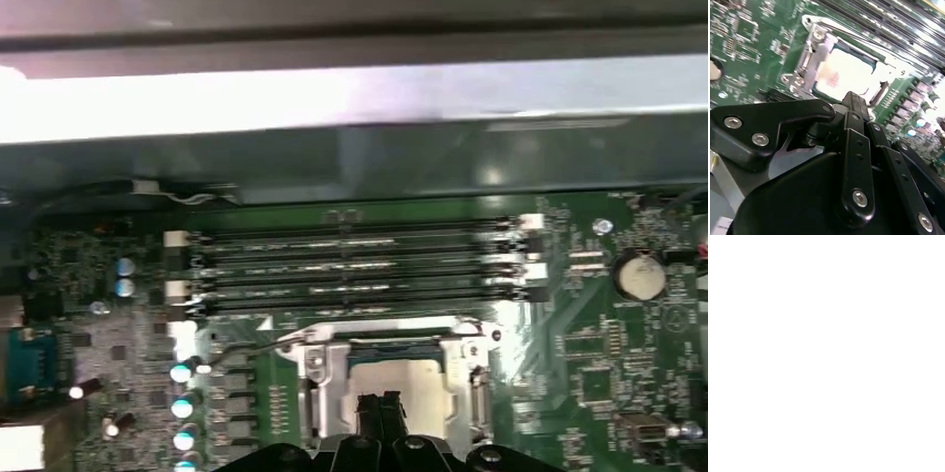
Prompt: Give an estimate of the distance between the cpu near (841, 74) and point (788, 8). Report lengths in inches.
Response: ~2.7 inches

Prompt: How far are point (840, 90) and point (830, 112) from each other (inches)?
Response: ~2.9 inches

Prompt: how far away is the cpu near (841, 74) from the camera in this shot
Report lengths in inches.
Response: ~6.8 inches

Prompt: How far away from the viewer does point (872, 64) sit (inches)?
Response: ~6.6 inches

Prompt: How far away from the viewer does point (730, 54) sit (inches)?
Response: ~7.1 inches

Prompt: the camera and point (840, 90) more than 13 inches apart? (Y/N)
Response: N

